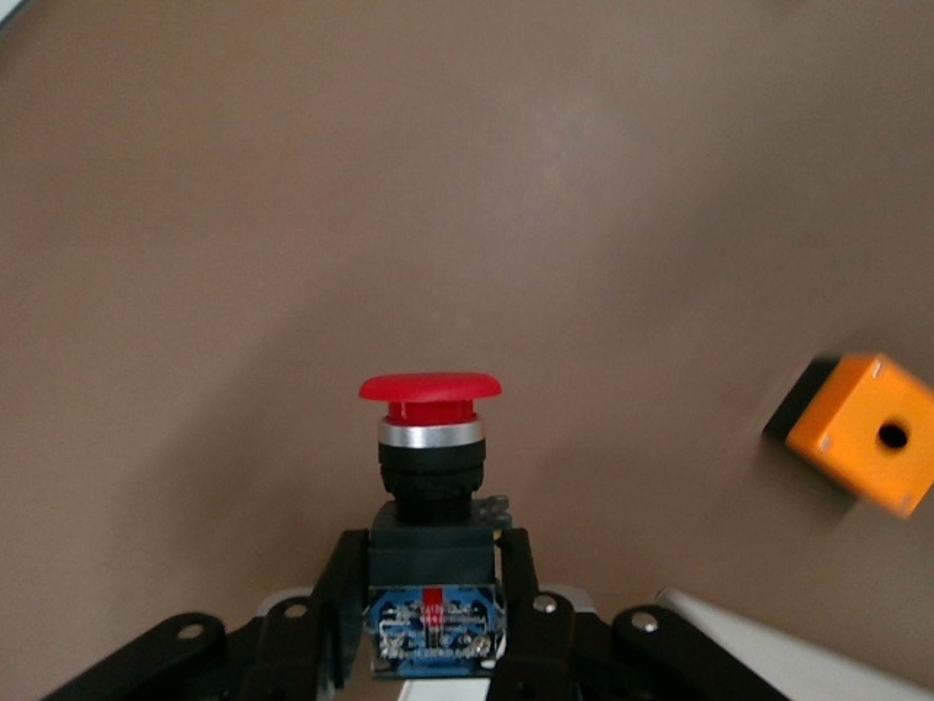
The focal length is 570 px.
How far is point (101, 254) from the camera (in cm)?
40.7
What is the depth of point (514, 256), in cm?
41.6
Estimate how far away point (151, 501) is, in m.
0.410
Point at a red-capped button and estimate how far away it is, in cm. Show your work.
Pixel: (423, 397)
Edges: (430, 373), (430, 424)
Size in the image = 424 − 373 = 51 px
Physical size ≈ 1.4 cm
Distance from the camera = focal length × physical size ÷ size in the image = 570 × 1.4 ÷ 51 = 15.6 cm
